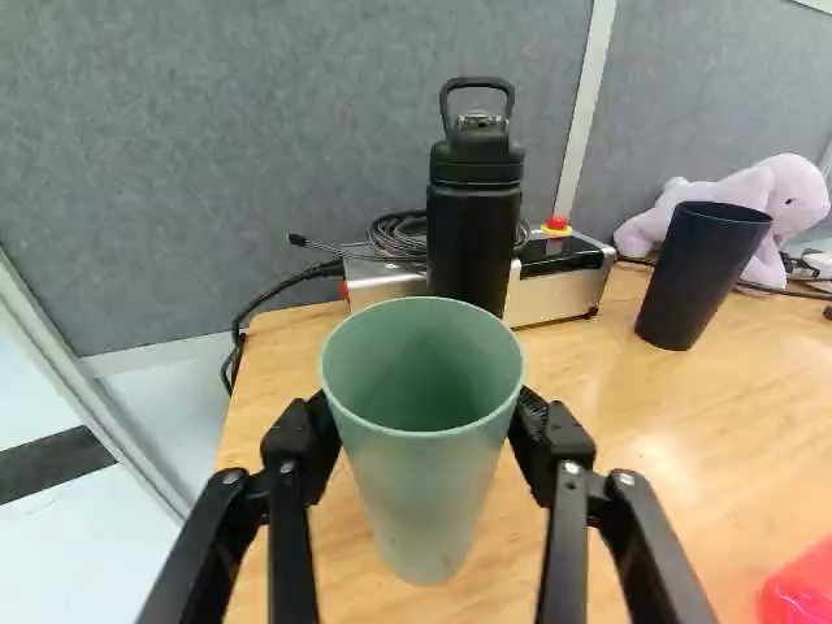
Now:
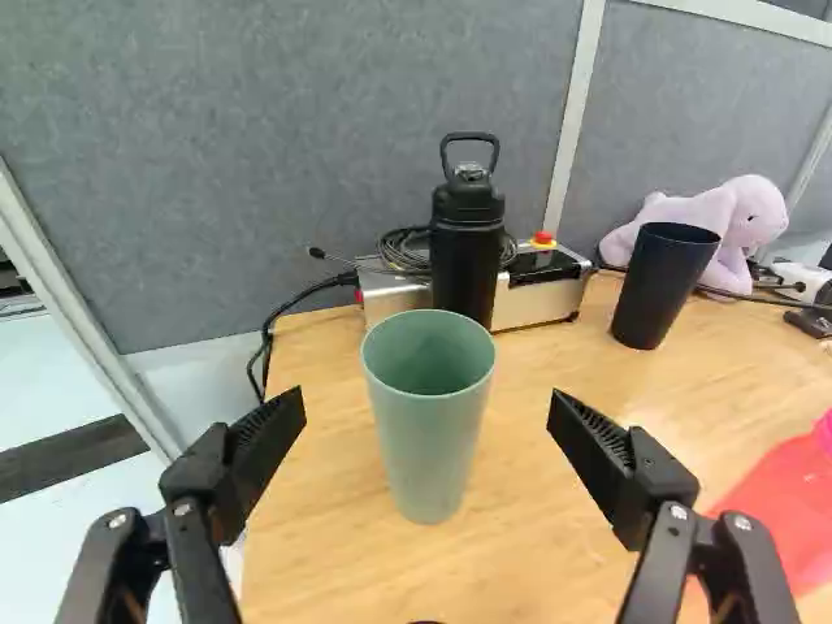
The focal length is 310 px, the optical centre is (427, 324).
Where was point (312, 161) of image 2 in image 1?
[291, 133]
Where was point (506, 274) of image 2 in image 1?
[517, 262]
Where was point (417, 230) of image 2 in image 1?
[415, 215]
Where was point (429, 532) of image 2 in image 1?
[426, 594]
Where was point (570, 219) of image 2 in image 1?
[582, 207]
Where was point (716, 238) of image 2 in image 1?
[766, 218]
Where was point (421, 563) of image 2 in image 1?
out of view
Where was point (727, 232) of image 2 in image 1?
hidden
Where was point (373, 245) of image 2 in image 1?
[363, 231]
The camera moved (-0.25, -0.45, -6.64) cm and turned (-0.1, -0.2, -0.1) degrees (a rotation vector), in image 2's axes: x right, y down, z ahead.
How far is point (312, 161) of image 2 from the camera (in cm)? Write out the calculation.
In image 1: (291, 133)
Lens distortion: small
Corrected for the turn = (291, 133) rotated by (0.1, 0.2, 0.1) degrees = (292, 132)
Shift in y = 132 - 161 = -29 px
Pixels from centre = 132 - 324 = -192 px
Depth = (focal length * move down - pixels from centre * move ahead) / shift = (310 * (-0.45) - (-192) * (-6.64)) / (-29) = (-139.5 - 1274.88) / (-29) = -1414.38 / (-29) = 48.8 cm
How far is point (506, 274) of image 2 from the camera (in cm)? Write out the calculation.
In image 1: (517, 262)
Lens distortion: small
Corrected for the turn = (517, 262) rotated by (0.1, 0.2, 0.1) degrees = (518, 262)
Shift in x = 518 - 506 = 12 px
Pixels from centre = 518 - 427 = 91 px
Depth = (focal length * move right - pixels from centre * move ahead) / shift = (310 * (-0.25) - 91 * (-6.64)) / 12 = (-77.5 - (-604.24)) / 12 = 526.74 / 12 = 43.9 cm
